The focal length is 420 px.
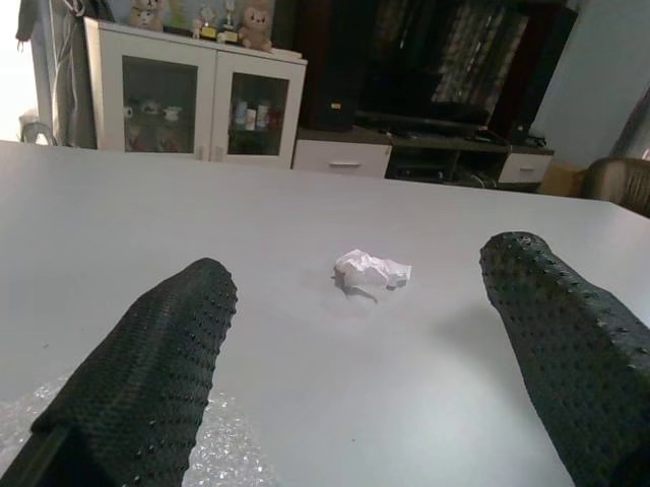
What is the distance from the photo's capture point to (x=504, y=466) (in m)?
0.262

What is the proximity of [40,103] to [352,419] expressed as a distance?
1.582 meters

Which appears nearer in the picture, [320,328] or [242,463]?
[242,463]

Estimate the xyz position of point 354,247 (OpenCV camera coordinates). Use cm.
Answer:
(3.5, 0.3, 50.6)

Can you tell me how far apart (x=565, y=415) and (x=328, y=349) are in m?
0.271

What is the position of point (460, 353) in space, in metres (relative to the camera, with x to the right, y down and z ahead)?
(0.117, 0.095, 0.358)

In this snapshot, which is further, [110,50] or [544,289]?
[110,50]

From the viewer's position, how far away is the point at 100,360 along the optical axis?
6.2 centimetres

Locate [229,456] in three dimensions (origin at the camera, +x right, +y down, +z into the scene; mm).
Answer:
(-53, 117, 227)

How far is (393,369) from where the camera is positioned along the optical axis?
0.324m

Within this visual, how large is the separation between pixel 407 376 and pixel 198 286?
27.0cm

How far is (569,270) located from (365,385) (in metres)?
0.246

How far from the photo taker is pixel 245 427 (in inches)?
9.69

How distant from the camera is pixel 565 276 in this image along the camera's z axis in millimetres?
78

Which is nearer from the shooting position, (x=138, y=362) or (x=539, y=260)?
(x=138, y=362)

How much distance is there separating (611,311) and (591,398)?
0.046ft

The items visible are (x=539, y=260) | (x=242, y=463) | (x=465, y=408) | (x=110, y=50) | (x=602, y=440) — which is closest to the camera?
(x=602, y=440)

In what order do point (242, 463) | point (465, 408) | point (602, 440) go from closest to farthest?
point (602, 440) < point (242, 463) < point (465, 408)

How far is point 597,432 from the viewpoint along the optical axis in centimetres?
6.2

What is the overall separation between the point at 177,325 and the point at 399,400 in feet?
0.846

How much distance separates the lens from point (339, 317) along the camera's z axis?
37.3 centimetres

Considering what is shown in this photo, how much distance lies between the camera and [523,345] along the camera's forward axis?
8.3cm

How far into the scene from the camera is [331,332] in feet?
1.155
